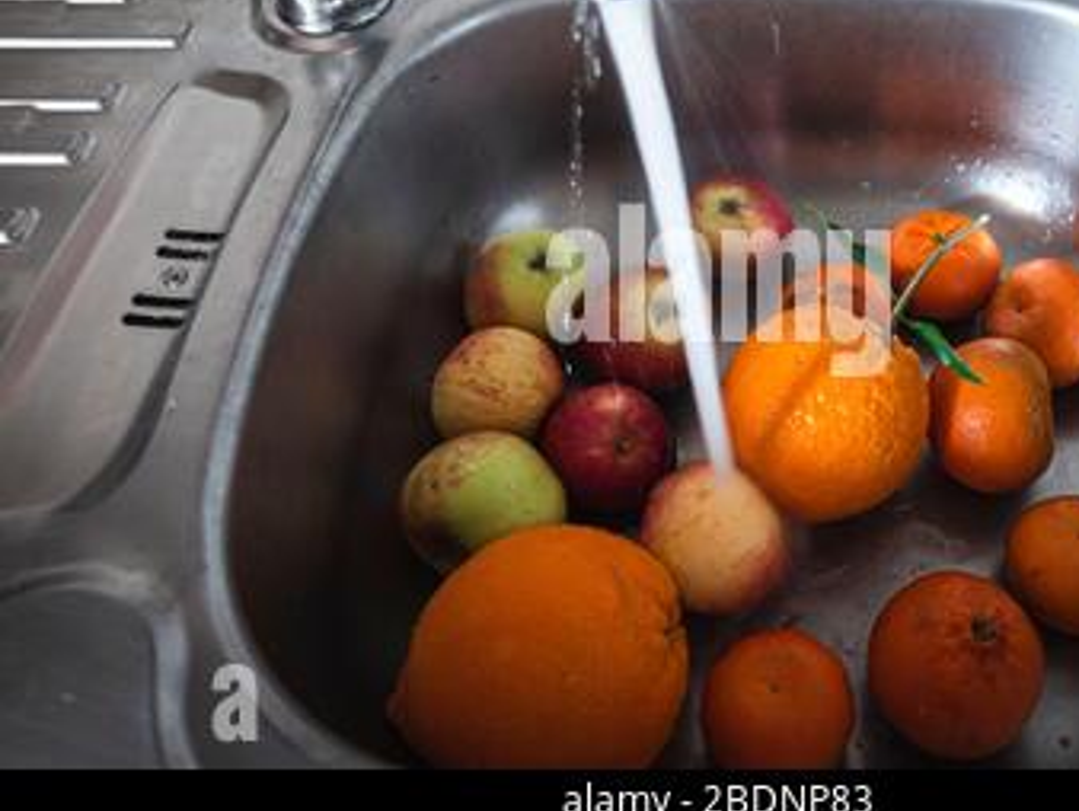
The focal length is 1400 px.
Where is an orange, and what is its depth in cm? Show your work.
Pixel: (547, 656)
Edge pixels: (391, 704), (678, 617)
Size in pixels = sqrt((678 - 391)^2 + (704 - 617)^2) = 300 px
Physical size: about 8.8 cm
Depth = focal length * physical size / size in pixels = 1400 * 8.8 / 300 = 41.1 cm
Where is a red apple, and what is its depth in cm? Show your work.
Pixel: (716, 538)
Edge pixels: (665, 480), (764, 598)
Size in pixels = sqrt((764 - 665)^2 + (598 - 480)^2) = 154 px
Physical size: about 5.3 cm
Depth = focal length * physical size / size in pixels = 1400 * 5.3 / 154 = 48.2 cm
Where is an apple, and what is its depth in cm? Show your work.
Pixel: (477, 496)
Edge pixels: (403, 522), (550, 470)
Size in pixels = sqrt((550 - 403)^2 + (522 - 470)^2) = 156 px
Physical size: about 5.4 cm
Depth = focal length * physical size / size in pixels = 1400 * 5.4 / 156 = 48.5 cm
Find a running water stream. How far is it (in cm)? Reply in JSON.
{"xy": [671, 202], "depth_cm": 48.5}
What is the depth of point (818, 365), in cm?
47.5
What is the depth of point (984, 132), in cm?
63.0
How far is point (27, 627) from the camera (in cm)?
41.0
